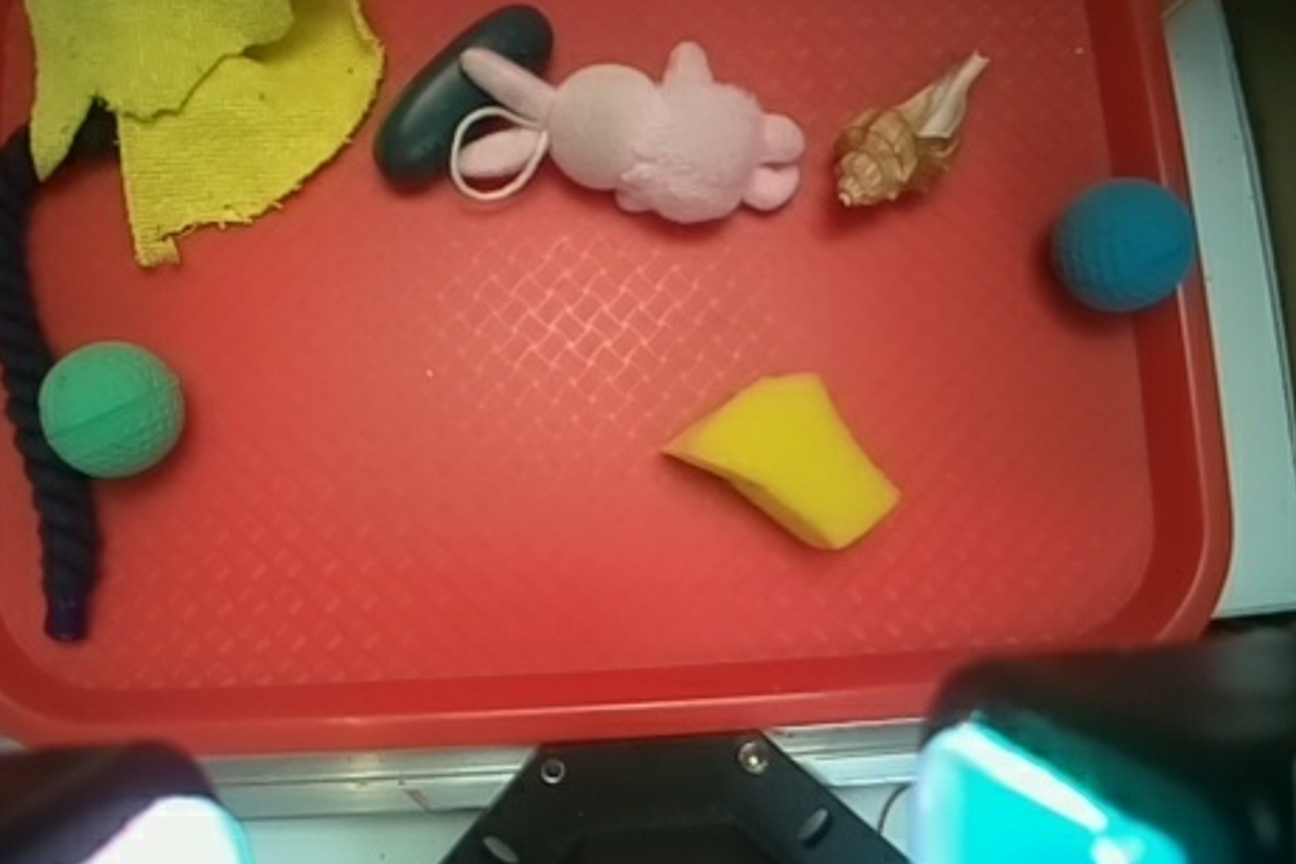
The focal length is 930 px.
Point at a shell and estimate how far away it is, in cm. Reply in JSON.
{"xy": [904, 141], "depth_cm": 26.5}
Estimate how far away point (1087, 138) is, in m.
0.299
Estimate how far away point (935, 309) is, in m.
0.292
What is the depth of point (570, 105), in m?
0.266
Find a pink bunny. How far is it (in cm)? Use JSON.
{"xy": [666, 136], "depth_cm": 26.3}
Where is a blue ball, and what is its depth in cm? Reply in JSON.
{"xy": [1129, 242], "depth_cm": 26.3}
